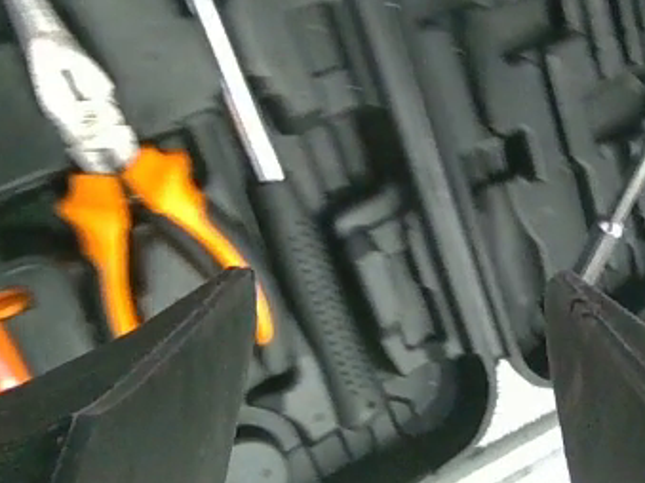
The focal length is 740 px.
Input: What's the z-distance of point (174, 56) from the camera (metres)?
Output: The camera is 0.232 metres from point (174, 56).
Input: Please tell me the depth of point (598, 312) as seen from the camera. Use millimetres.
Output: 112 millimetres or so.
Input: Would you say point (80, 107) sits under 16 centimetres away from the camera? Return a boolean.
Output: false
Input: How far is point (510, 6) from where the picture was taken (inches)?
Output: The depth is 11.6 inches.
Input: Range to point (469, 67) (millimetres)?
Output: Looks like 280 millimetres.
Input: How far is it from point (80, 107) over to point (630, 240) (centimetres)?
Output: I get 24.5 centimetres.
